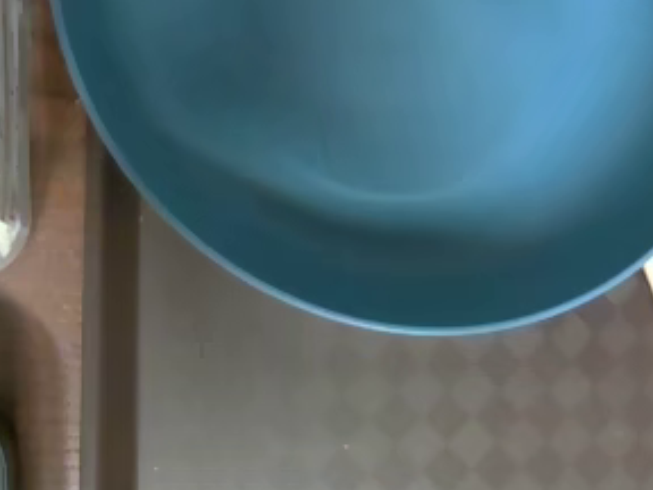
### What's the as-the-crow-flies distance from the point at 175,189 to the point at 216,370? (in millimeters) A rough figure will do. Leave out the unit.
61

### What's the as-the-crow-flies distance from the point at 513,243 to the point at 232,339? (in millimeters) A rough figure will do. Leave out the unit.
93

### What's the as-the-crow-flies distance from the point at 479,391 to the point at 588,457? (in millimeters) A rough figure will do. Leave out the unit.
46

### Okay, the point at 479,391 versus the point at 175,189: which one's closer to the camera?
point at 175,189

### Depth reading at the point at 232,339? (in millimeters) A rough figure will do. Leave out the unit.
231

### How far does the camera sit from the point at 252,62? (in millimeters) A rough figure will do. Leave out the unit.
239

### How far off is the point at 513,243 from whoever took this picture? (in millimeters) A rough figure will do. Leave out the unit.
233

